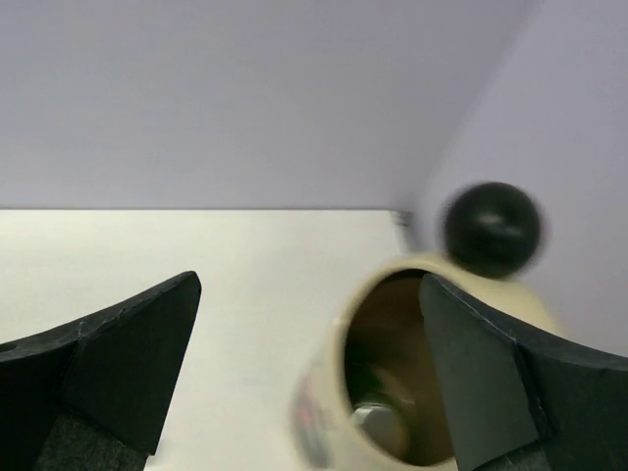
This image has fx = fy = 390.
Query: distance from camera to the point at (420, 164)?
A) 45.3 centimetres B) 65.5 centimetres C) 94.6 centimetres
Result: B
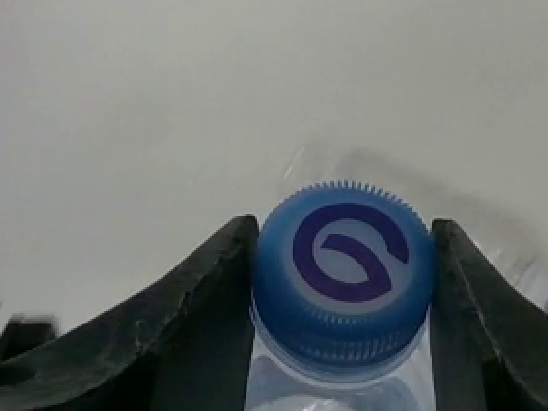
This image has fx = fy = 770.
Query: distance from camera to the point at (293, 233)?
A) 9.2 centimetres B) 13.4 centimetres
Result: B
